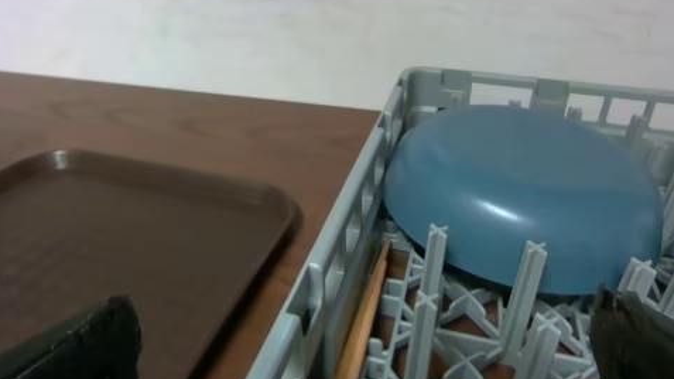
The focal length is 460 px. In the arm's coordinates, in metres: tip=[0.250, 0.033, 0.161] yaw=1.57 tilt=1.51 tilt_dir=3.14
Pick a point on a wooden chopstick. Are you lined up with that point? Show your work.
Wooden chopstick: at (356, 345)
Spot straight below the gripper: below the picture
Offset right in the picture ≈ 0.000 m
Offset up in the picture ≈ 0.122 m
Picture right, in the arm's axes = (cos(yaw), sin(yaw)) = (cos(1.57), sin(1.57)) = (0.001, 1.000)
Picture up, in the arm's axes = (-sin(yaw), cos(yaw)) = (-1.000, 0.001)
Move = offset right · picture right + offset up · picture up = 0.000 · (0.001, 1.000) + 0.122 · (-1.000, 0.001) = (-0.122, 0.000) m
Goal = tip + move = (0.250, 0.033) + (-0.122, 0.000) = (0.128, 0.033) m
Length of the move = √((-0.122)² + 0.000²) = 0.122 m
Lined up (within 0.02 m)? 0.122 ≥ 0.02, so no
